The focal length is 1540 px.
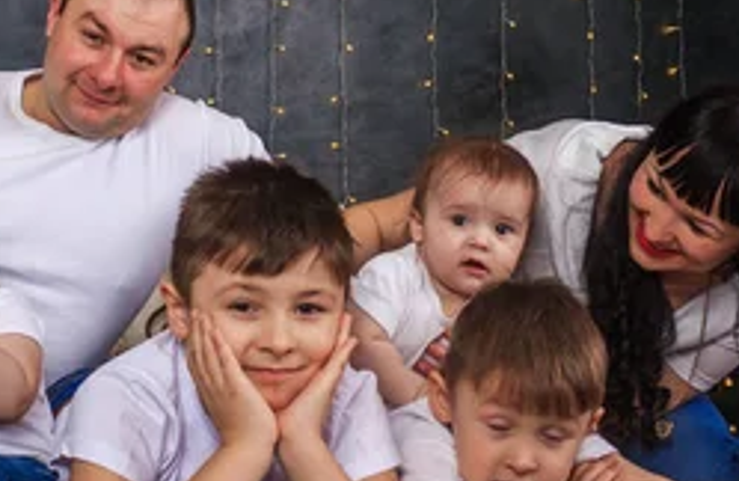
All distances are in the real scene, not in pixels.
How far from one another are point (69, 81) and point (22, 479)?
24.0 inches

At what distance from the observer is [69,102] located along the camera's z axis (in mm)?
2174

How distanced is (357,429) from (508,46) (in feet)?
8.14

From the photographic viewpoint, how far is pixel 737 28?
14.1ft

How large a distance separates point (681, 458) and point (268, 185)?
3.08 feet

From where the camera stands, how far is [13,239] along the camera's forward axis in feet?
7.03

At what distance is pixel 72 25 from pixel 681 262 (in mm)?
909

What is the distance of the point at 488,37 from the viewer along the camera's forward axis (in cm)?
405

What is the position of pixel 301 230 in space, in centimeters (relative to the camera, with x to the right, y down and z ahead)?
(-8, -1, 170)

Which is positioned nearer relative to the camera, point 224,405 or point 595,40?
point 224,405

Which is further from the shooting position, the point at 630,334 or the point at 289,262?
the point at 630,334

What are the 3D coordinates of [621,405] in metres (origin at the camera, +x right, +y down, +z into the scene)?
(0.37, 0.24, 2.26)

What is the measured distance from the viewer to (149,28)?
2127 millimetres

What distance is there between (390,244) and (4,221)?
594mm

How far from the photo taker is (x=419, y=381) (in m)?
2.10

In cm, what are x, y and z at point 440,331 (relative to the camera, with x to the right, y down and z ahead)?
(10, 13, 216)

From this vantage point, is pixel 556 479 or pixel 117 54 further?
pixel 117 54

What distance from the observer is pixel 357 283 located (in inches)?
86.2

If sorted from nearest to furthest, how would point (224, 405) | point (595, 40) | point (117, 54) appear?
point (224, 405)
point (117, 54)
point (595, 40)

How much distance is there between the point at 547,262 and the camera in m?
2.35

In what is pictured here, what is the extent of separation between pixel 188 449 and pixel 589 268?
76 centimetres

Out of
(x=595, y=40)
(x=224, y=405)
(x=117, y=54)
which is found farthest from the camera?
(x=595, y=40)

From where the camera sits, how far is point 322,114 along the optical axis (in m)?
3.92
